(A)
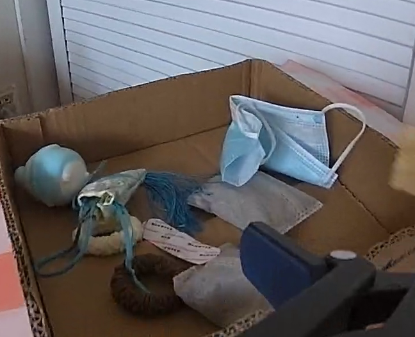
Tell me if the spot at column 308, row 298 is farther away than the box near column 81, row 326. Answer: no
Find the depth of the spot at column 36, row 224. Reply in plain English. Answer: Estimated at 340 mm.
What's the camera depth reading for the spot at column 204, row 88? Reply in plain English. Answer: I'd estimate 433 mm.
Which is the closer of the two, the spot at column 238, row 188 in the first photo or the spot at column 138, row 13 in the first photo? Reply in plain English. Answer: It's the spot at column 238, row 188 in the first photo.
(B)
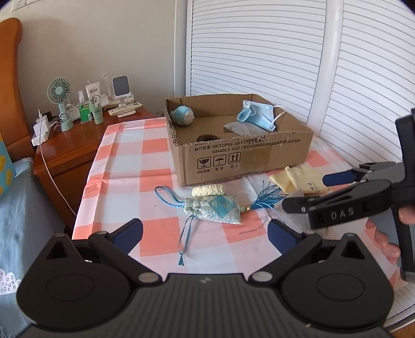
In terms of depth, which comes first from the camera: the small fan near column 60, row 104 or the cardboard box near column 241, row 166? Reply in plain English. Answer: The cardboard box.
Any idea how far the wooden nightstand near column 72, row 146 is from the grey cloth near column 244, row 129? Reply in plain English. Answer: Looks like 521 mm.
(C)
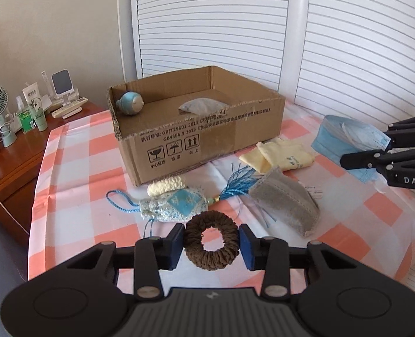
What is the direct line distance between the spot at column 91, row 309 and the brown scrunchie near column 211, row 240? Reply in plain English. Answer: Straight line: 184 mm.
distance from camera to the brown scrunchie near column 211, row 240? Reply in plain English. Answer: Around 222 mm.
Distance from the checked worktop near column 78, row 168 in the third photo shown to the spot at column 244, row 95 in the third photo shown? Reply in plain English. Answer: About 337 mm.
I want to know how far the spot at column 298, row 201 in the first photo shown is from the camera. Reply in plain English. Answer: Approximately 346 mm.
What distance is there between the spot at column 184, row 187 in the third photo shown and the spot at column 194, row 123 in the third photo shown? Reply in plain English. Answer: Approximately 79 mm.
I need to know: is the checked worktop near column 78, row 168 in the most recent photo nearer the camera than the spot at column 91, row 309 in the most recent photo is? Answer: no
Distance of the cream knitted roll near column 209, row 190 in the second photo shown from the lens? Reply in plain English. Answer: It's 263 mm away.
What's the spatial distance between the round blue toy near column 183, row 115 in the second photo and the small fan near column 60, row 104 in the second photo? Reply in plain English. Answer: It's about 540 mm.
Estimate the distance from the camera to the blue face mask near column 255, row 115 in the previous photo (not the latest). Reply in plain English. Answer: About 432 mm.
